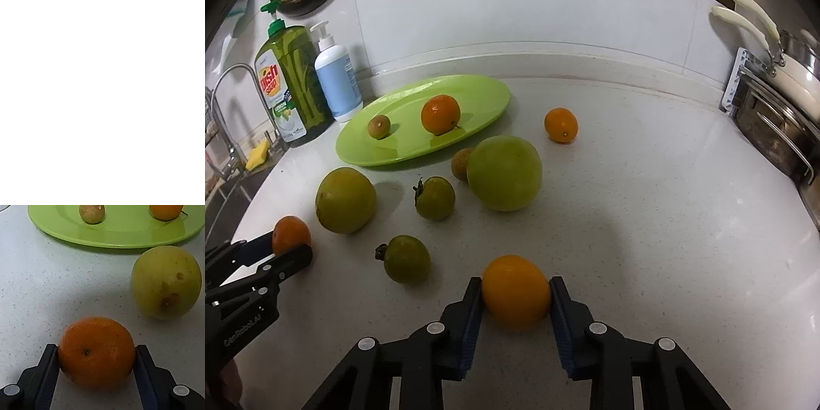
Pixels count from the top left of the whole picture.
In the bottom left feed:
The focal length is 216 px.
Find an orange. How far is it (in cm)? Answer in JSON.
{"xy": [97, 352], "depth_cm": 10.0}
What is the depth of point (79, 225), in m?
0.218
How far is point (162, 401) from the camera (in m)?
0.071
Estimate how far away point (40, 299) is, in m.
0.167
